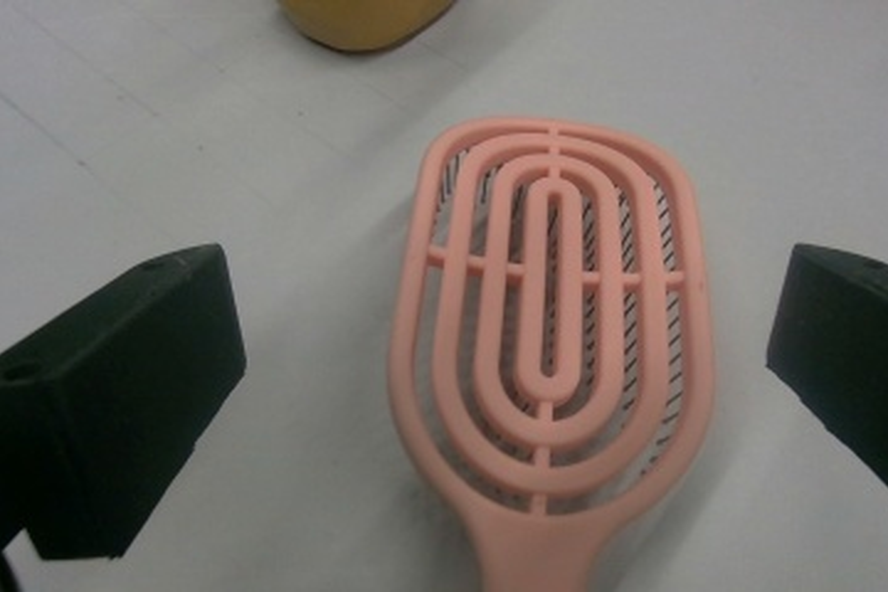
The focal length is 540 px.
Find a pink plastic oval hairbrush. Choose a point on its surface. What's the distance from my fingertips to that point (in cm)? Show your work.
Where the fingertips would meet: pixel (503, 273), depth ~ 10.8 cm
Pink plastic oval hairbrush: pixel (553, 363), depth ~ 12.5 cm
Ahead = object depth - fingertip depth = 12.5 - 10.8 = 1.7 cm
Right of the fingertips ~ 1.3 cm
Down from the fingertips ~ 2.0 cm
Distance = sqrt(ahead**2 + right**2 + down**2) = sqrt(1.7**2 + 1.3**2 + 2.0**2) = 2.9 cm
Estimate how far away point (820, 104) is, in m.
0.21
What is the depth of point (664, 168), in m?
0.15
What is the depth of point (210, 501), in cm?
13.6
